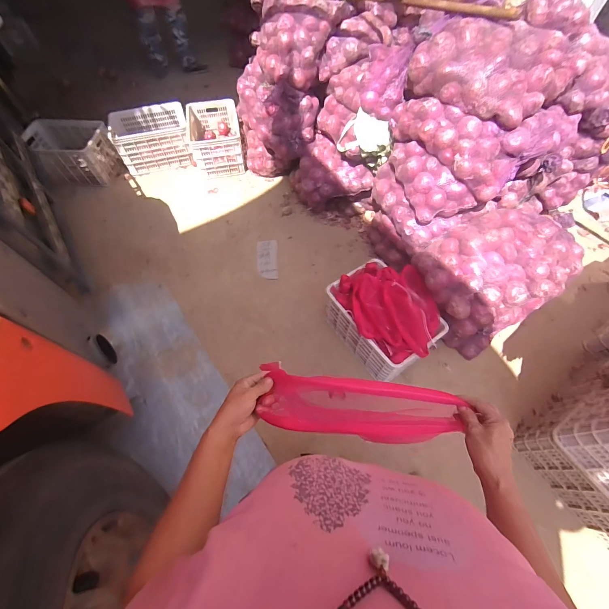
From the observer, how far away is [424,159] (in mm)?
1340

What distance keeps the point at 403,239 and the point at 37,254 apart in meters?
1.624

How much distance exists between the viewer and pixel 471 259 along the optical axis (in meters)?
1.229

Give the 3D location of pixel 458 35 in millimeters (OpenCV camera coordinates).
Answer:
(583, -1017, 1103)

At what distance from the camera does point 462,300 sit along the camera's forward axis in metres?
1.245

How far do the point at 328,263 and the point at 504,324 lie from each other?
3.275 ft

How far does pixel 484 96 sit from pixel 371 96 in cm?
53.3

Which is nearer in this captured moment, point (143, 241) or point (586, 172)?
point (586, 172)

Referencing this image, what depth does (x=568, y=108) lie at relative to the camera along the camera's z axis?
122.6cm

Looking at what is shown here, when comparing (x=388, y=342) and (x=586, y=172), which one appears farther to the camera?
(x=586, y=172)

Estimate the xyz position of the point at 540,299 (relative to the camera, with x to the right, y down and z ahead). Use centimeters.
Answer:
(103.0, -2.2, 127.7)

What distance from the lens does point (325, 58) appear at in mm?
1589

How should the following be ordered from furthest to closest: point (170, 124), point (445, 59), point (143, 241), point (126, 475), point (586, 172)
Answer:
point (170, 124) > point (143, 241) > point (586, 172) > point (445, 59) > point (126, 475)

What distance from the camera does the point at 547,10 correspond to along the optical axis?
110.0cm

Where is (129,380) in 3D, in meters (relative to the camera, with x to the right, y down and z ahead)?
(-0.898, 0.387, 1.499)

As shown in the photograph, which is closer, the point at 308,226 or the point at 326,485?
the point at 326,485

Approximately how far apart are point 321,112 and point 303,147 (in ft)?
0.789

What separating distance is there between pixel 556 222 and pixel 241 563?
160.2cm

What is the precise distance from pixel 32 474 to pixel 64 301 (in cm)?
67.3

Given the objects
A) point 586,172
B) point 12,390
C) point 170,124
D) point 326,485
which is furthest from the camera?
point 170,124

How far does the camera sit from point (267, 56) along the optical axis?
1.589 metres

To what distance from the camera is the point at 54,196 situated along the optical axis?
193.1cm

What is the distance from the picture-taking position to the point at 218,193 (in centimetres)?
209.6
